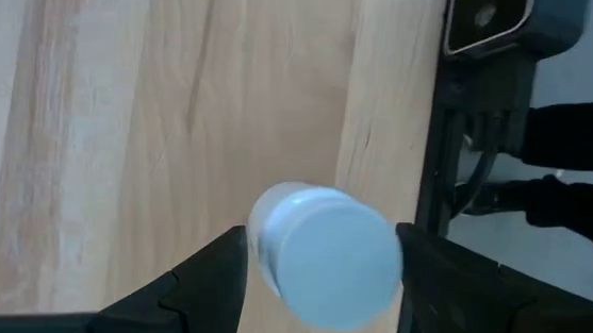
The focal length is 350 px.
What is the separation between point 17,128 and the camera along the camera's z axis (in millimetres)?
138

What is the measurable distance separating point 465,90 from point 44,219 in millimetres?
196

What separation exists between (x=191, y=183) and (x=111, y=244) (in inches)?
1.68

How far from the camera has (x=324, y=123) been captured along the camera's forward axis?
0.542 feet

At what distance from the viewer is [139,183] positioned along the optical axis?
148 mm

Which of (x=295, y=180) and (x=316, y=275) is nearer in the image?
(x=316, y=275)

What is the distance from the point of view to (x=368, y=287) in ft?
0.302

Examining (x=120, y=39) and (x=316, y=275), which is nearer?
(x=316, y=275)

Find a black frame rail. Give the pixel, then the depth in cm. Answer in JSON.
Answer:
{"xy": [477, 139], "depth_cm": 16.1}

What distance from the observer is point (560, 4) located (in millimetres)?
129

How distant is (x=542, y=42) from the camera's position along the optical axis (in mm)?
133

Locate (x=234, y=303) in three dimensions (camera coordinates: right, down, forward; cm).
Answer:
(-1.6, 3.5, 8.7)

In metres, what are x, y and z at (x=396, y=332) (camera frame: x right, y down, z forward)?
(0.051, 0.085, 0.176)

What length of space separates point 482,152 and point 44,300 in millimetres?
203

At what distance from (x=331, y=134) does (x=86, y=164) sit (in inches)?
4.30

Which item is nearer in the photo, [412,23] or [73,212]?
[73,212]

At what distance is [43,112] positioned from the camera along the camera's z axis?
0.458ft

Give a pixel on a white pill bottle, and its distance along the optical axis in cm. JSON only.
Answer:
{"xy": [324, 257], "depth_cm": 9.0}

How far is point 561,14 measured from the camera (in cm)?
12.9
